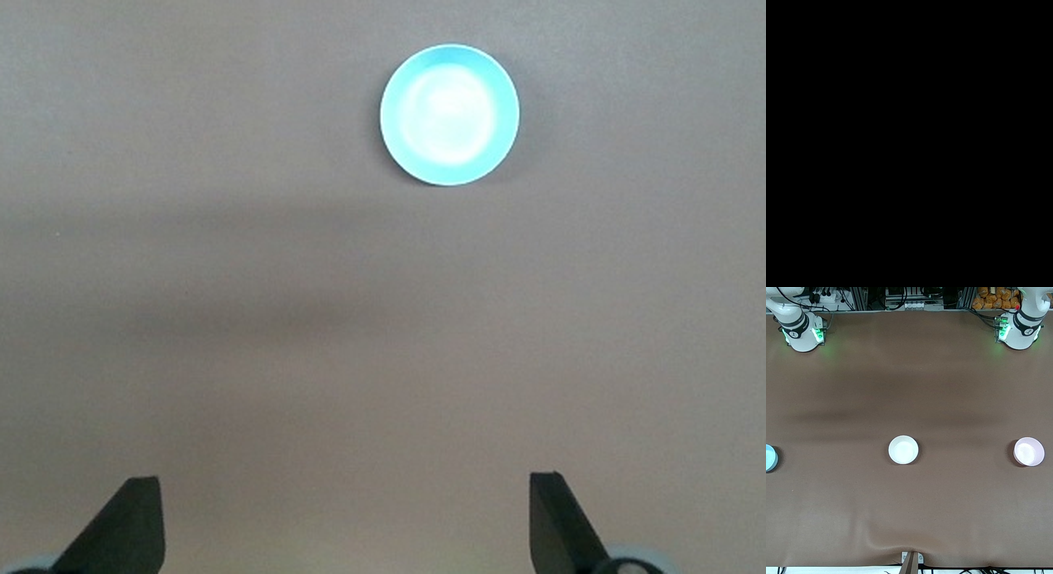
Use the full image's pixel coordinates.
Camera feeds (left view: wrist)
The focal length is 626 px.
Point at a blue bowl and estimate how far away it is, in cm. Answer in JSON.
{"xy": [450, 115], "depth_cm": 57.5}
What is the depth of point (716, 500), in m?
0.66
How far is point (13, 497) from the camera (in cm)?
68.4
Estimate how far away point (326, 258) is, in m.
0.61
